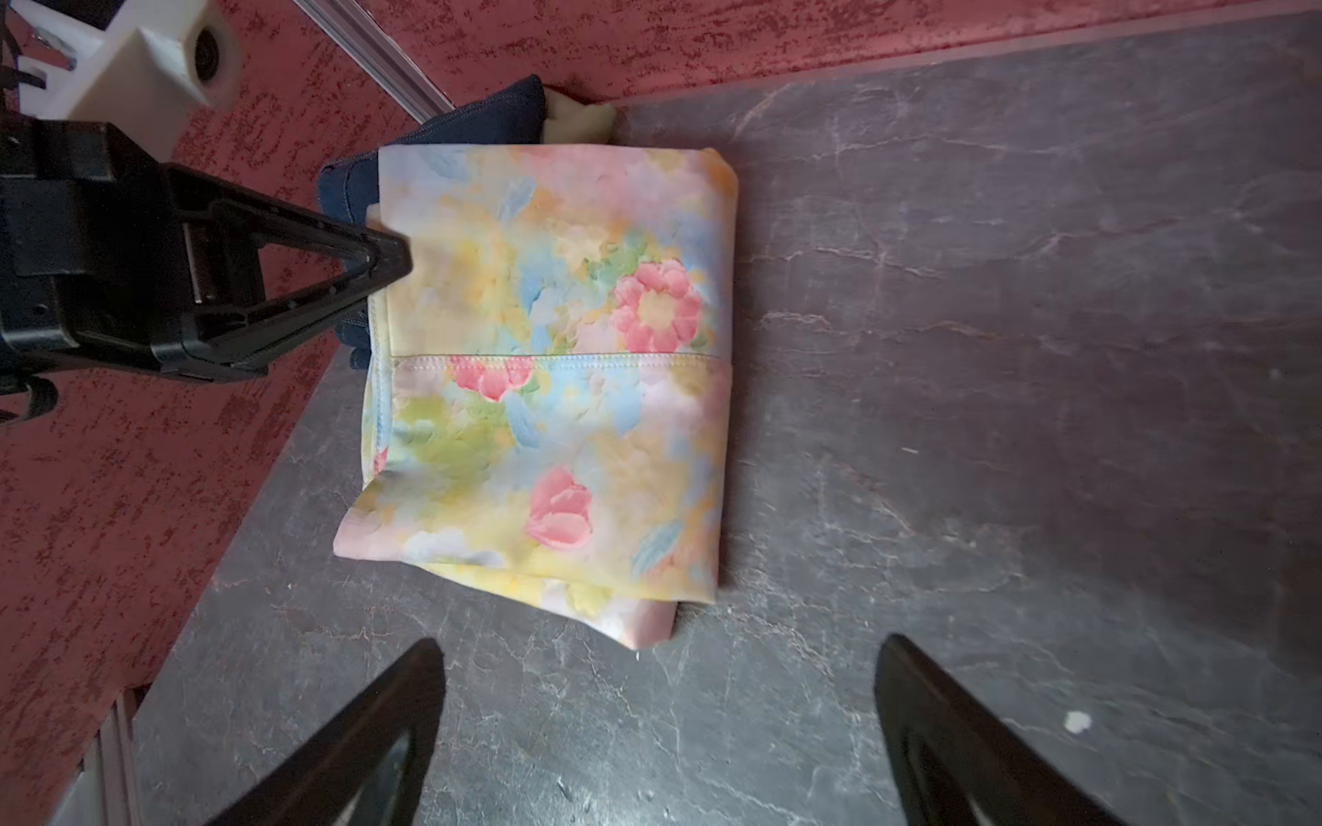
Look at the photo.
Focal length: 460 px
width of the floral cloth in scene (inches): 8.1
